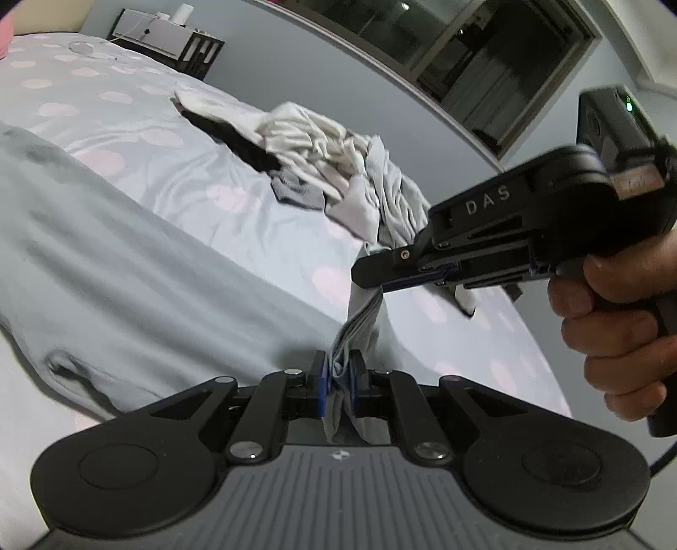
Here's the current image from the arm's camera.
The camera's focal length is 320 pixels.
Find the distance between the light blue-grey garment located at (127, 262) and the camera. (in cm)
~20.4cm

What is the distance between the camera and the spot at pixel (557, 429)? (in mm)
~58mm

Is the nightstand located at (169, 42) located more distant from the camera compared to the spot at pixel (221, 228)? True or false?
true

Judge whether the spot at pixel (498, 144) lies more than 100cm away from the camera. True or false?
true

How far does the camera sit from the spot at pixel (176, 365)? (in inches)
~7.1in

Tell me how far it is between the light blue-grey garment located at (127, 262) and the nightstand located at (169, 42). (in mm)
~1329mm

